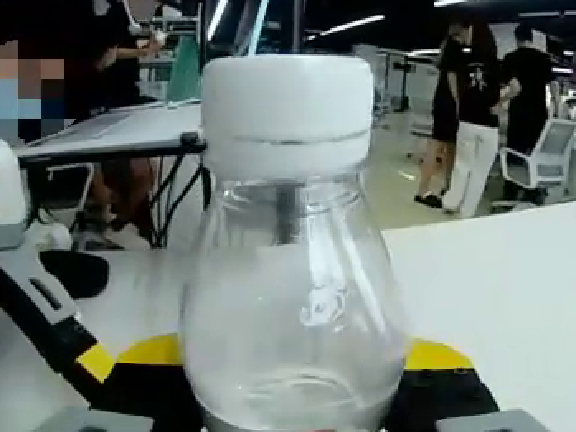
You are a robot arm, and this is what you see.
(1) Judging from the image, how far is the surface at [370, 327] from the bottle at [292, 295]?
Solution: 1.8 centimetres
(2) Along the viewing direction, how far away is the surface at [357, 422]?
Solution: 6.8 centimetres
(3) Which one is deeper in the image, the surface at [352, 134] or the surface at [560, 142]?
Solution: the surface at [560, 142]
(4) Quick one: the bottle at [292, 295] nearer the lens than the surface at [94, 325]? Yes or no?
Solution: yes
(5) Tell me the distance between the surface at [560, 142] and the surface at [545, 178].
Solution: 31.3 centimetres
(6) Tell me the distance from the viewpoint to the surface at [370, 327].
Solution: 6.5 centimetres
(7) Of the surface at [322, 162] and the surface at [545, 178], which one is farther from the camera?
Solution: the surface at [545, 178]
(8) Judging from the image, how far is the surface at [322, 162] from the surface at [357, 422]?
Solution: 5.8 centimetres
